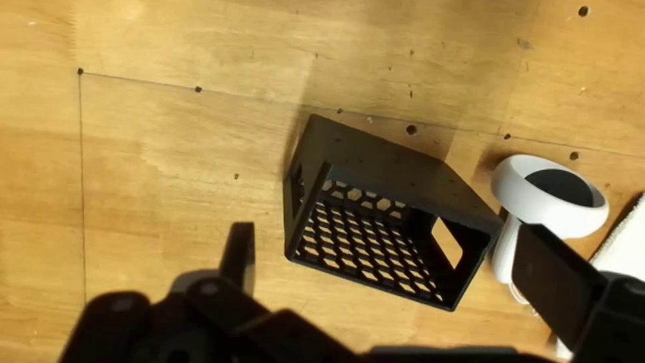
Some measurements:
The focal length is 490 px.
### Depth estimate for point (161,236), please. I need it in cm. Leave out the unit.
47.0

### Depth-wise, point (55,254) or point (193,9): which comes first?
point (193,9)

### How far back from the lens is point (397,234) in cm? Leave out the unit.
46.0

### Estimate how far from the lens point (547,65) is. I need it in cm. Leave out the unit.
44.0

### Distance of point (589,97) from the lens in cm? Leave out the unit.
45.4

### Please verify whether the lens is less than 64 cm from point (520,165). Reply YES or NO.
YES

